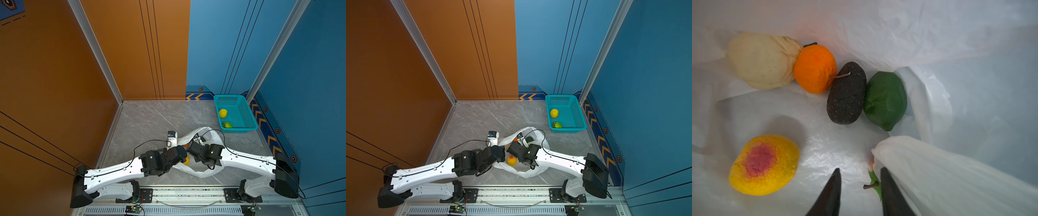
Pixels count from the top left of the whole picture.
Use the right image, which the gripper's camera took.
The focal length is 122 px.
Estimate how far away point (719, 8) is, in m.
0.19
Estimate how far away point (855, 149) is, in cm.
20.0
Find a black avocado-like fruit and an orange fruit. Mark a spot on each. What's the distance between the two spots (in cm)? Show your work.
Black avocado-like fruit: at (847, 93), depth ~ 15.8 cm
Orange fruit: at (814, 69), depth ~ 15.2 cm
Offset across the image ~ 4.8 cm
Depth offset = 15.8 - 15.2 = 0.6 cm
Distance = sqrt(offset across the image**2 + depth offset**2) = sqrt(4.8**2 + 0.6**2) = 4.8 cm
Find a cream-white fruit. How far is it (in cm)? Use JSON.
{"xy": [763, 59], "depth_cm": 13.6}
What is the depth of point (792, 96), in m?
0.19
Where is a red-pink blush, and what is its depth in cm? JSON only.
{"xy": [764, 166], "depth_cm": 12.8}
